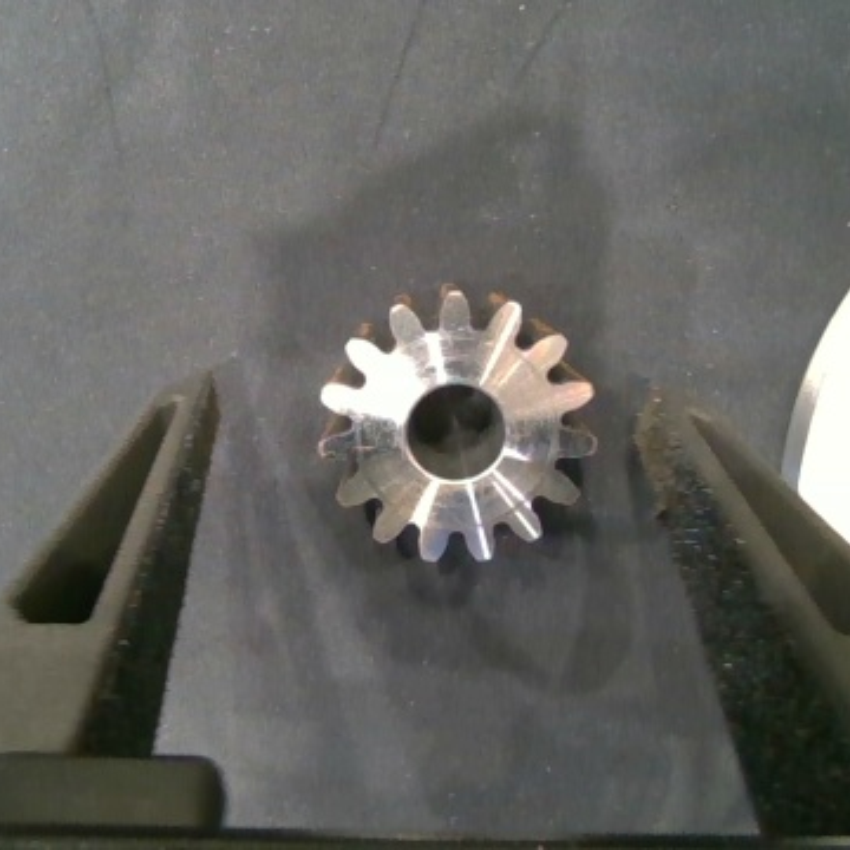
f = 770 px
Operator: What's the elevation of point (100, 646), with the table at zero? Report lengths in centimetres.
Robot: Its height is 7.5 cm.
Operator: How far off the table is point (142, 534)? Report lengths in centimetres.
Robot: Its height is 6.0 cm.
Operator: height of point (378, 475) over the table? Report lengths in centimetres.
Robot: Its height is 2.5 cm.
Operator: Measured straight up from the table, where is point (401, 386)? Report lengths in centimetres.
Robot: Its height is 2.6 cm.
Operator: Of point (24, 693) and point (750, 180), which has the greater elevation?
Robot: Point (24, 693) is higher.
